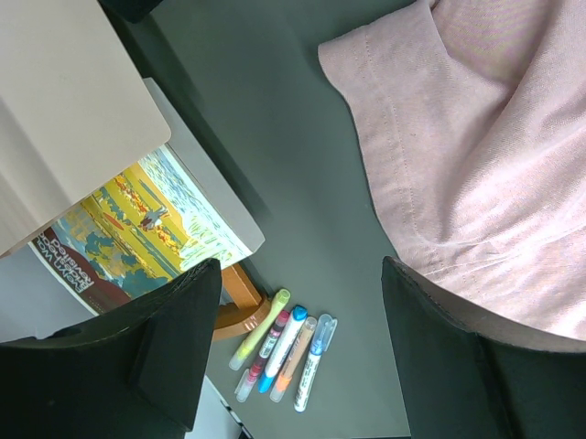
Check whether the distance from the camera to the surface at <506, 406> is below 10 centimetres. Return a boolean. True
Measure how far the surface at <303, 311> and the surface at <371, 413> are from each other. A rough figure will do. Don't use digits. Fourteen centimetres
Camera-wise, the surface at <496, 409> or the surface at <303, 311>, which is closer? The surface at <496, 409>
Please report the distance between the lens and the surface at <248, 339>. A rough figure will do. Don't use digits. Thirty-three centimetres
